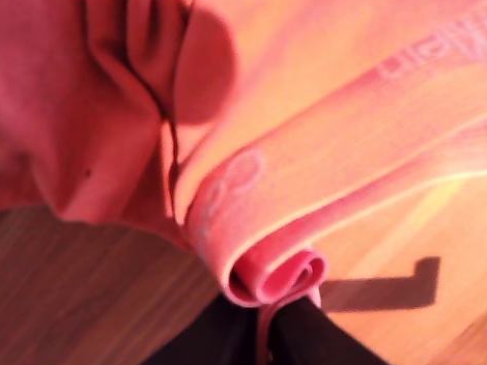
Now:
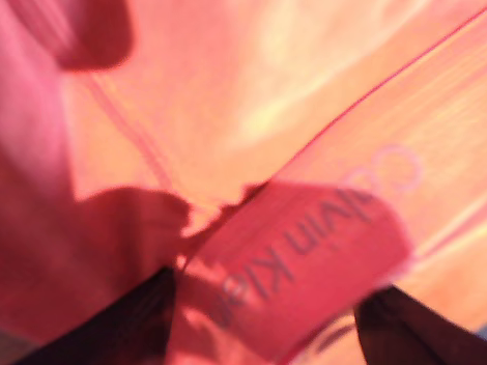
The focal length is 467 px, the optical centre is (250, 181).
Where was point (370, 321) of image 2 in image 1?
on the gripper
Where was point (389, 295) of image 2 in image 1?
on the gripper
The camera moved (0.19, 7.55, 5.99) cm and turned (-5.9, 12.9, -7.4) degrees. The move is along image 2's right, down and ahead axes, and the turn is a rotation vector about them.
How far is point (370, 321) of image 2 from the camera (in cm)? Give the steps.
Match in image 1: it moves with the camera, so can't triangulate
Depth by eye ~ 11.4 cm
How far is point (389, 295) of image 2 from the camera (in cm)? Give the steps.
Match in image 1: it moves with the camera, so can't triangulate
Depth by eye ~ 10.9 cm
